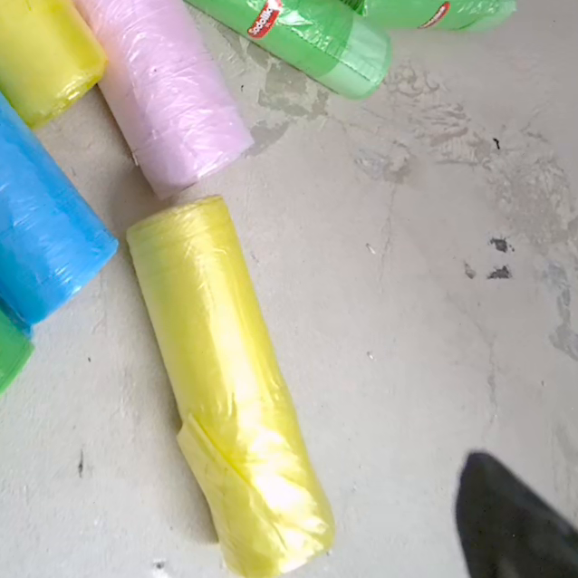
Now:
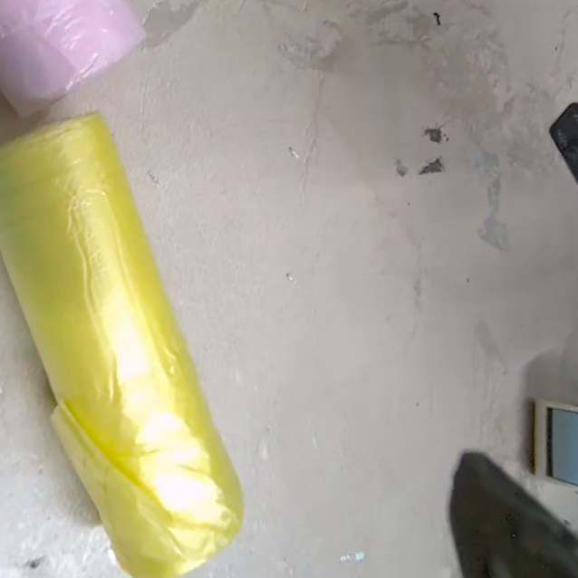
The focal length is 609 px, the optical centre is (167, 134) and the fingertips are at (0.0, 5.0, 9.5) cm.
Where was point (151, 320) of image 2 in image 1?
[260, 355]
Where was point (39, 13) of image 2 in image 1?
[181, 122]
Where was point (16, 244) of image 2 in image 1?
[157, 289]
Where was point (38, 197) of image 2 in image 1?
[174, 254]
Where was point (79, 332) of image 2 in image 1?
[204, 358]
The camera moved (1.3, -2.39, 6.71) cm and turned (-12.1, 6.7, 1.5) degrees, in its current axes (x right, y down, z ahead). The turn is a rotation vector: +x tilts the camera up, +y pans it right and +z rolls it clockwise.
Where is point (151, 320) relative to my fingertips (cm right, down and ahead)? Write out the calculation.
In image 1: (260, 355)
Lens distortion: small
Without the rotation = (260, 355) rotated by (12.1, -6.7, -1.5) degrees = (189, 215)
Parallax in y = 215 - 320 = -105 px
Pixels from centre = 215 - 134 = 81 px
Depth = (focal length · move down - pixels from centre · move ahead) / parallax = (609 · (-2.39) - 81 · 6.71) / (-105) = (-1455.51 - 543.51) / (-105) = -1999.02 / (-105) = 19.0 cm
Right of the camera ≈ -0.5 cm
Down from the camera ≈ 5.4 cm
Offset = (right, down, depth) - fingertips = (-0.5, 5.4, 19.0) - (0.0, 5.0, 9.5) = (-0.5, 0.4, 9.5) cm
Between the fingers? no
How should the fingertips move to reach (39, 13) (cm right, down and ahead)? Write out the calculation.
In image 1: (181, 122)
Lens distortion: small
Without the rotation = (181, 122) rotated by (12.1, -6.7, -1.5) degrees = (107, -9)
Parallax in x = 107 - 39 = 68 px
Pixels from centre = 107 - 167 = -60 px
Depth = (focal length · move right - pixels from centre · move ahead) / parallax = (609 · 1.3 - (-60) · 6.71) / 68 = (791.7 - (-402.6)) / 68 = 1194.3 / 68 = 17.6 cm
Right of the camera ≈ -3.7 cm
Down from the camera ≈ -3.3 cm
Offset = (right, down, depth) - fingertips = (-3.7, -3.3, 17.6) - (0.0, 5.0, 9.5) = (-3.7, -8.3, 8.1) cm
Between the fingers? no
